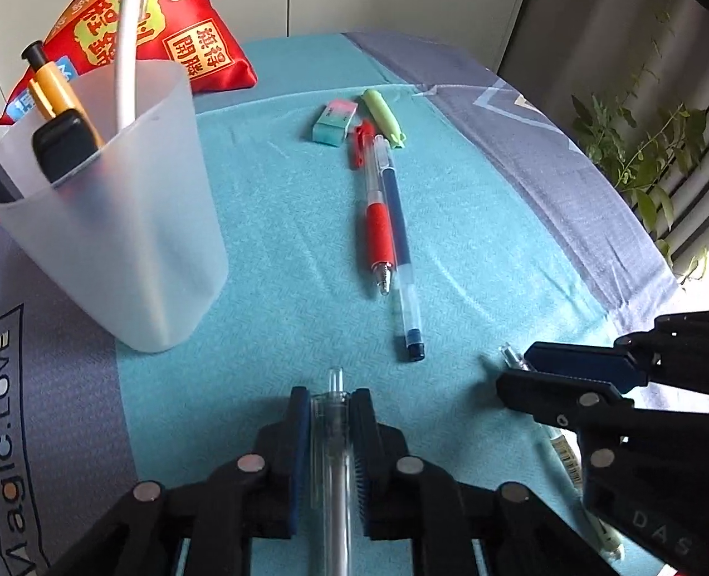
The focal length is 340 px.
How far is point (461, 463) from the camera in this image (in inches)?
4.58

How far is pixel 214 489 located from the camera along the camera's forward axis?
0.063 meters

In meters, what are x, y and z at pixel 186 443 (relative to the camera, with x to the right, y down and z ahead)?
(-0.063, 0.058, 0.107)

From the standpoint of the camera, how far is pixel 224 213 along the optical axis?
16.7 centimetres

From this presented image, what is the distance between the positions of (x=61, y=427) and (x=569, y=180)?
368 mm

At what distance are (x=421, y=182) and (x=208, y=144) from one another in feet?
0.451

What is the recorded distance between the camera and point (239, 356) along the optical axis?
0.424 feet

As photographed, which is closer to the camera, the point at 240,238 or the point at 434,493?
the point at 434,493

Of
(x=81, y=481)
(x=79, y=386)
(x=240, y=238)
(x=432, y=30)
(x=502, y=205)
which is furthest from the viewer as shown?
(x=432, y=30)

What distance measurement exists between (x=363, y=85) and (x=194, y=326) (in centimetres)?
23.9

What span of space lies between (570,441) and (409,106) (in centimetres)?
25.2

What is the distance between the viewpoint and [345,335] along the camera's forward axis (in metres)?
0.140

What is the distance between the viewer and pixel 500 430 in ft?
0.409

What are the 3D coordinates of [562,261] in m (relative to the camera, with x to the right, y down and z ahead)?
(0.128, -0.018, 0.182)

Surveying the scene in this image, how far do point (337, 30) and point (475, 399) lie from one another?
646mm

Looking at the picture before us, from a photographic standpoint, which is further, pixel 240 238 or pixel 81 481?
pixel 240 238

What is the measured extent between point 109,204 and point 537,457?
0.175 meters

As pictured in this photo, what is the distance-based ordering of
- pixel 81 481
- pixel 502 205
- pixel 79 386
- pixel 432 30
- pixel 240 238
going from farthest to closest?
pixel 432 30 → pixel 502 205 → pixel 240 238 → pixel 79 386 → pixel 81 481

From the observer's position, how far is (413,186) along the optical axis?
194mm

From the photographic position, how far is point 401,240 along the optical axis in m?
0.164

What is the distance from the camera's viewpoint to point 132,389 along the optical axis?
0.114m

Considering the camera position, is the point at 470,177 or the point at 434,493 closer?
the point at 434,493

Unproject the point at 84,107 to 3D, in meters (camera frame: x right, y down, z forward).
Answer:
(-0.094, -0.067, 0.080)
